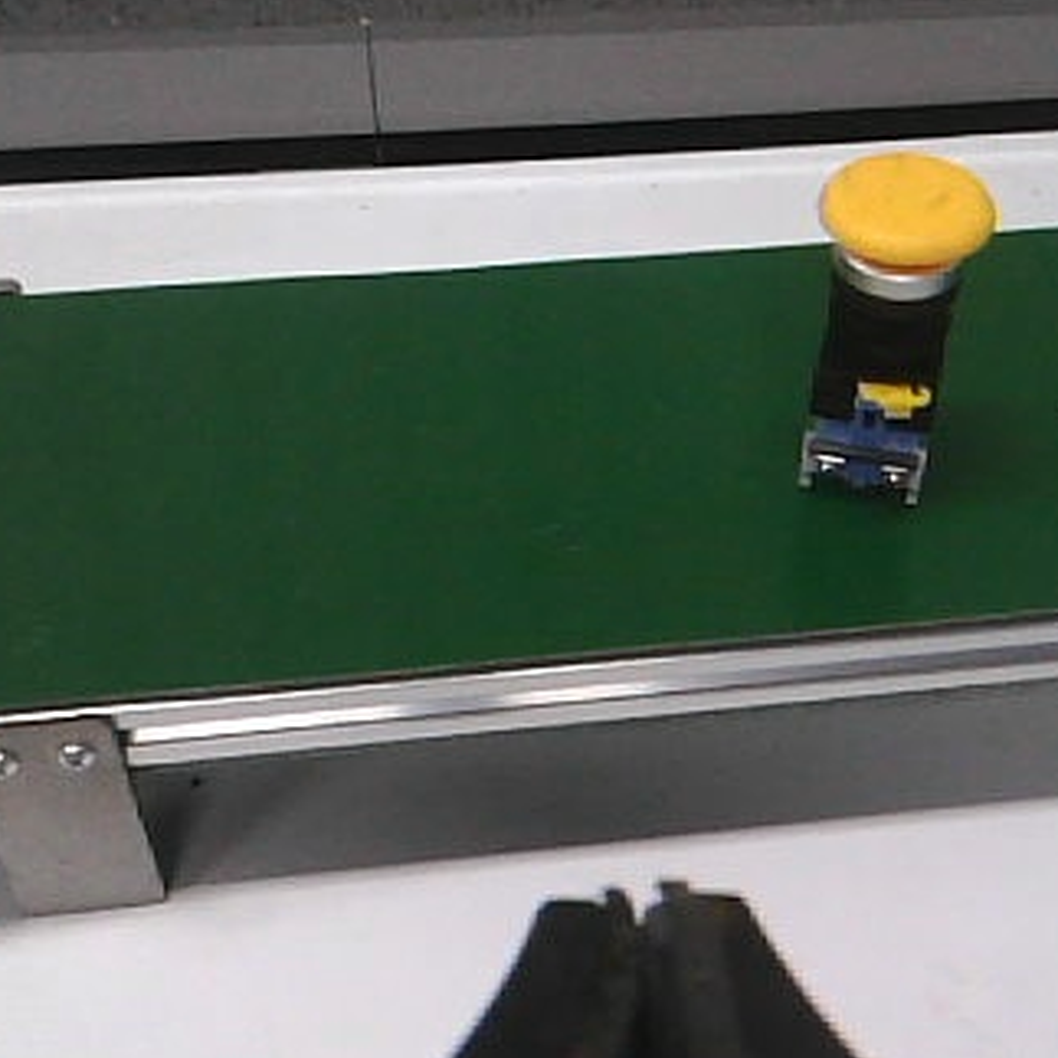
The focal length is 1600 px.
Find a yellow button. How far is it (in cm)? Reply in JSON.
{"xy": [902, 207], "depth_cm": 33.5}
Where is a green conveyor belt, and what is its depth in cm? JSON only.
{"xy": [165, 492], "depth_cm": 38.3}
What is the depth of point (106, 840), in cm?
36.5
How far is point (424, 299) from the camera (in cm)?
43.7
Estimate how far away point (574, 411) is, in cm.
40.6
